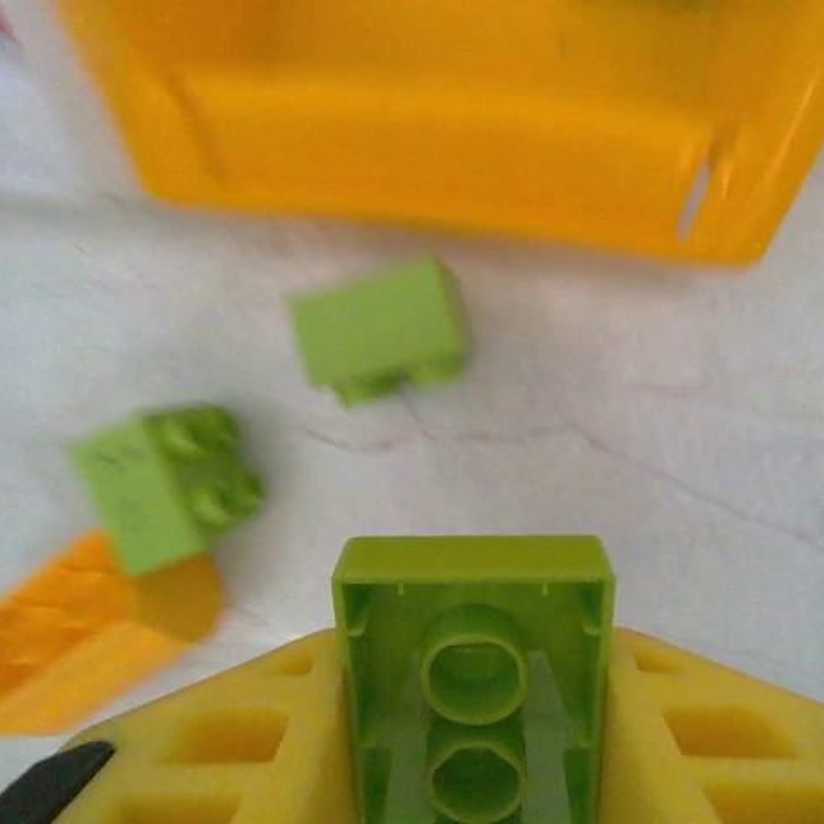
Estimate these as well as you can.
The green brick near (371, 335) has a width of 32mm.
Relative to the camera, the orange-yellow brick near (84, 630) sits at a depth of 145mm.
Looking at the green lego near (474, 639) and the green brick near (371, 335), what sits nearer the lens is the green lego.
